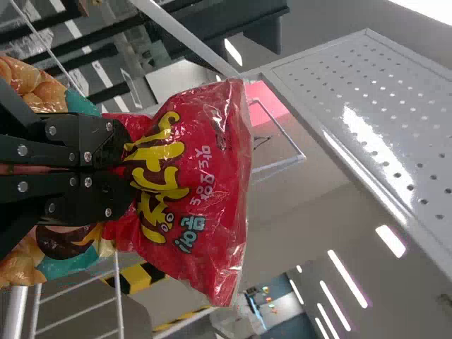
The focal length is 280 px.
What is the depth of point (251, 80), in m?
0.42
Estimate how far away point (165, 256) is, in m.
0.19
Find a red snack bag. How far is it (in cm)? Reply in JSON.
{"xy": [188, 165], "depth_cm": 16.4}
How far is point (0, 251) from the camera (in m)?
0.11
